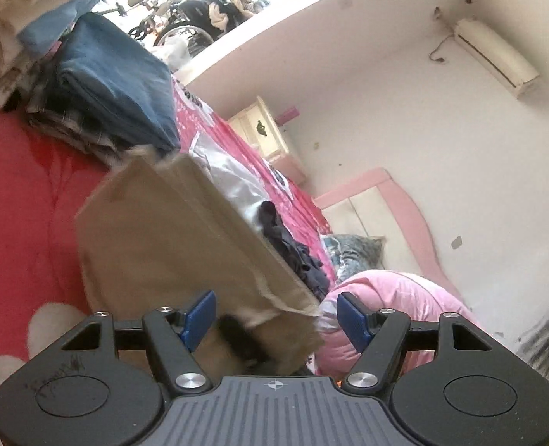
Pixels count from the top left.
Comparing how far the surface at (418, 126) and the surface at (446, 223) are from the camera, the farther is the surface at (418, 126).
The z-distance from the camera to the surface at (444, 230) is 1.48 meters.
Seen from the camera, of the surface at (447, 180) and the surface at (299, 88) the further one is the surface at (299, 88).
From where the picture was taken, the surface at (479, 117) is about 1.55 meters away.
